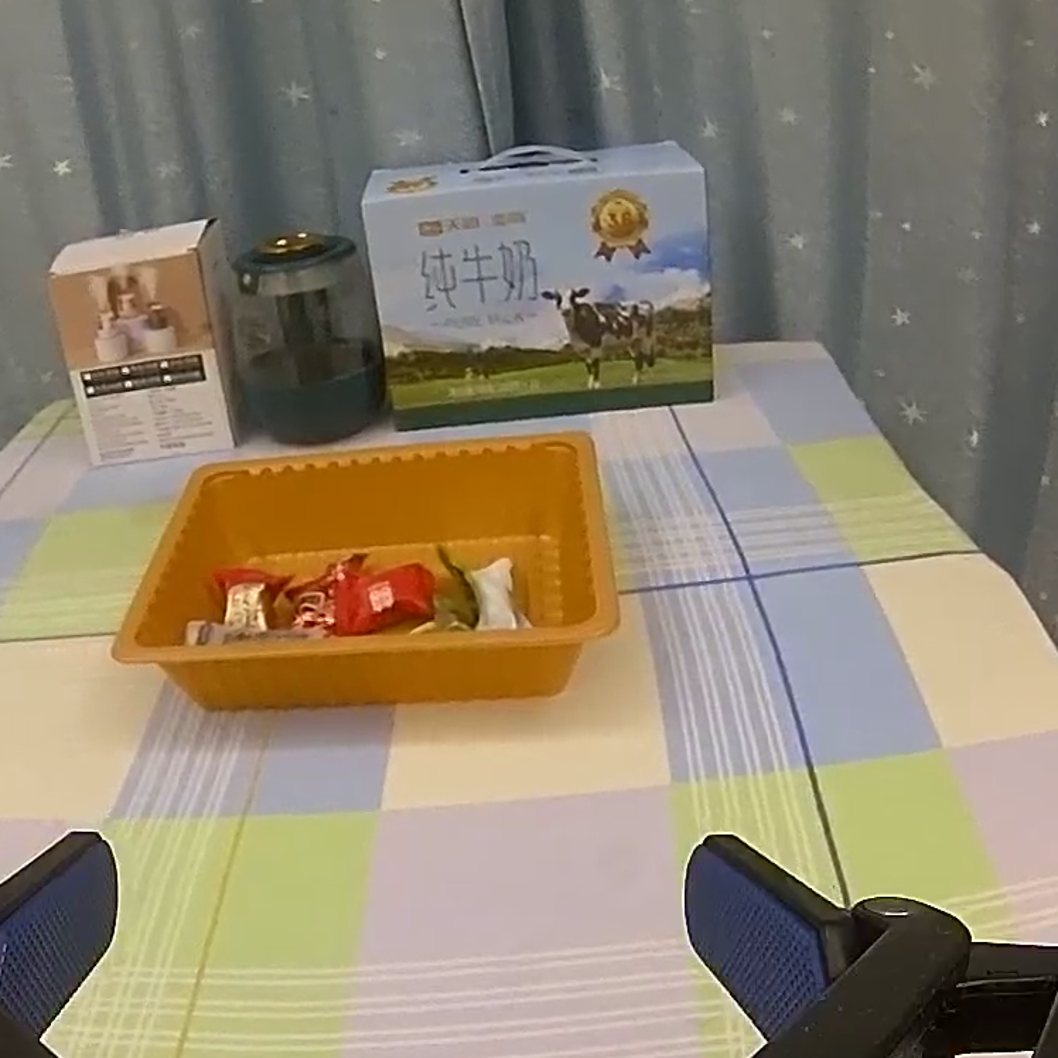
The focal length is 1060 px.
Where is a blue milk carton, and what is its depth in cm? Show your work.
Location: (533, 279)
Edge pixels: (377, 296), (709, 264)
Size in pixels = √((709 - 377)² + (296 - 264)²) = 334 px
Actual size ≈ 27.2 cm
Depth = focal length · actual size / size in pixels = 1060 · 27.2 / 334 = 86.3 cm
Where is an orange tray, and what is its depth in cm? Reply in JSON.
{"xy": [518, 495], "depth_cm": 69.9}
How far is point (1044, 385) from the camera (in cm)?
107.7
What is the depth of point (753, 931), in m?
0.107
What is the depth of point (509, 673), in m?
0.566
